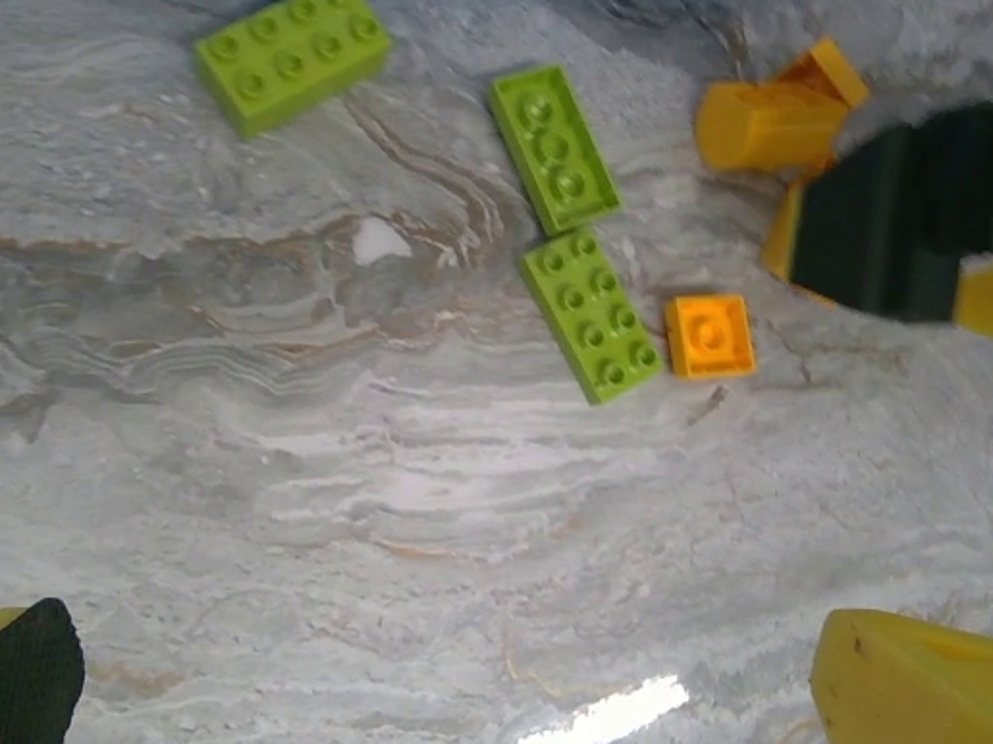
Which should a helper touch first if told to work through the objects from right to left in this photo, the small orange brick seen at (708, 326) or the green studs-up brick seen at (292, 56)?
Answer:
The small orange brick.
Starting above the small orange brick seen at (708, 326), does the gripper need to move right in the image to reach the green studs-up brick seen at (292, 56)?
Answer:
No.
